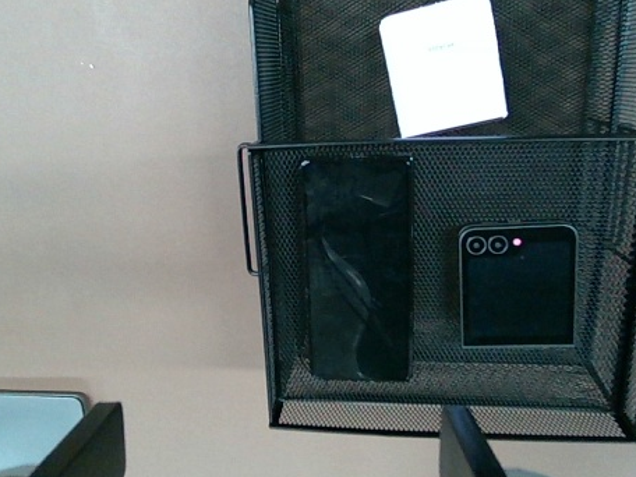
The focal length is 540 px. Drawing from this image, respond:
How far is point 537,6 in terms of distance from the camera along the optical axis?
1.366ft

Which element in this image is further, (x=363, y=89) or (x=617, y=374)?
(x=363, y=89)

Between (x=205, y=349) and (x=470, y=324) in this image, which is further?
(x=205, y=349)

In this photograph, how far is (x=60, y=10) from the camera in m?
0.468

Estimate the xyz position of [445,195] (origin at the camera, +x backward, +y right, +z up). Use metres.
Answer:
(-0.344, 0.082, 0.027)

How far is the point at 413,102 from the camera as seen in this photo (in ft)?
1.218

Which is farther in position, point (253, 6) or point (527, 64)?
point (527, 64)

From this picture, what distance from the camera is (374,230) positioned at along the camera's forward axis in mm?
346

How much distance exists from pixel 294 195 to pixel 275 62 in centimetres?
9.9

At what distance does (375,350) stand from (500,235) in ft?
0.379

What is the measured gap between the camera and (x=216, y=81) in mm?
468

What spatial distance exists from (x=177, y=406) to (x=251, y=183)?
0.336 m

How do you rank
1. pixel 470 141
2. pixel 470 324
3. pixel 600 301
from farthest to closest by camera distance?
pixel 600 301
pixel 470 324
pixel 470 141

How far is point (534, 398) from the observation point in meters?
0.389

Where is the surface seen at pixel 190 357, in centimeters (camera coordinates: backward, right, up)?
(-55.5, -13.0, -12.1)

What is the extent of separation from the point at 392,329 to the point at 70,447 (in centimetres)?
26.6

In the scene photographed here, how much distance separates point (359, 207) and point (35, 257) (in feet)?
1.225

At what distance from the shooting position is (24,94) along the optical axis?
496 millimetres

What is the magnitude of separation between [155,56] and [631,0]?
0.370 meters

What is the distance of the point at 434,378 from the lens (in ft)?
1.351

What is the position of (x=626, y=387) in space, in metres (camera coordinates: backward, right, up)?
(-0.358, 0.206, -0.099)

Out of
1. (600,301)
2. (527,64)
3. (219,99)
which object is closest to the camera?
(600,301)

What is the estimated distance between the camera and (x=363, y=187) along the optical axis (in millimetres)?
337
